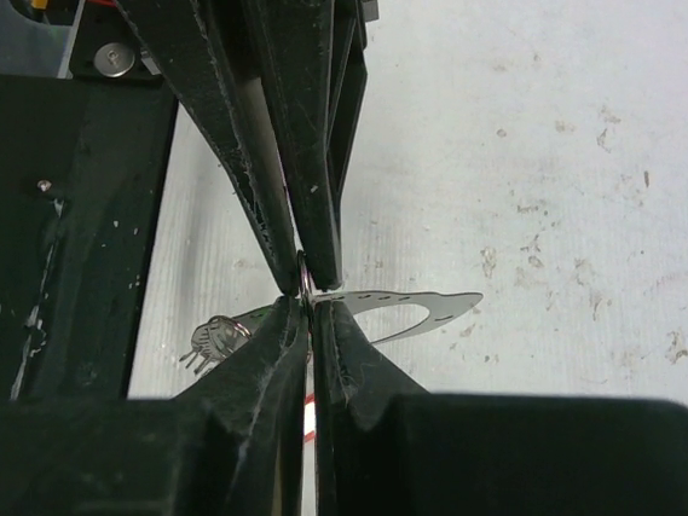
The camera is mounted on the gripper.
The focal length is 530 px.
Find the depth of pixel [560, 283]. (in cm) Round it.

36 cm.

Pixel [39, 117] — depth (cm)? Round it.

36 cm.

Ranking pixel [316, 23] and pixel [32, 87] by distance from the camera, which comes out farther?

Pixel [32, 87].

